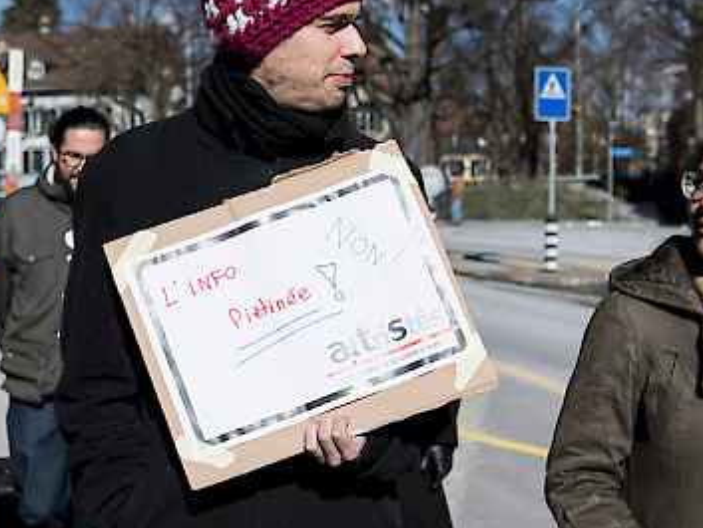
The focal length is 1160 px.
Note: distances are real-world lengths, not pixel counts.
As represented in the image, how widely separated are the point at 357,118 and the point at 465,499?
2823 inches

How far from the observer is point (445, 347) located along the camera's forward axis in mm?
1880

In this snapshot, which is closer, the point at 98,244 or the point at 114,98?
the point at 98,244

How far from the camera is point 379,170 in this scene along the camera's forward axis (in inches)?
75.0

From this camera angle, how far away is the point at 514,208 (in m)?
43.5

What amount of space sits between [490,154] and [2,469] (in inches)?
2569

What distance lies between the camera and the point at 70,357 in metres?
1.93

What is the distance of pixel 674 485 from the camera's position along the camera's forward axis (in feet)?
7.34

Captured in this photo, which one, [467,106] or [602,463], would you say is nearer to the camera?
[602,463]

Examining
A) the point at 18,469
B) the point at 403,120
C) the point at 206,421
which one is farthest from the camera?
the point at 403,120

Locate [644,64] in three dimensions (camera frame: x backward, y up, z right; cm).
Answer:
(-4758, 802, 1179)

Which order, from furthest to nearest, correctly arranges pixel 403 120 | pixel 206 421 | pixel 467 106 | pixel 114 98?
pixel 467 106 > pixel 114 98 > pixel 403 120 > pixel 206 421

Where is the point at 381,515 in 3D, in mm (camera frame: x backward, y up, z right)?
(-2007, -435, 52)

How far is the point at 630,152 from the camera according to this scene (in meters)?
38.0

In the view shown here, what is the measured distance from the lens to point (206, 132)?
2.01 metres

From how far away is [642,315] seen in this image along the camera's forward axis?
2284mm

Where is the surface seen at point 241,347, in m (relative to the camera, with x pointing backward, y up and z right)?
(-1.84, -0.13, -0.17)

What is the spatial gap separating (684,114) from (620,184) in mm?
9735

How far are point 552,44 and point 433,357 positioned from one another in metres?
59.6

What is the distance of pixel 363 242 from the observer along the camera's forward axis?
1.88 metres

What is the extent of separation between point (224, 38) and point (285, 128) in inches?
7.4

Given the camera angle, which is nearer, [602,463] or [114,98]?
[602,463]

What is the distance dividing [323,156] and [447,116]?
63767 mm
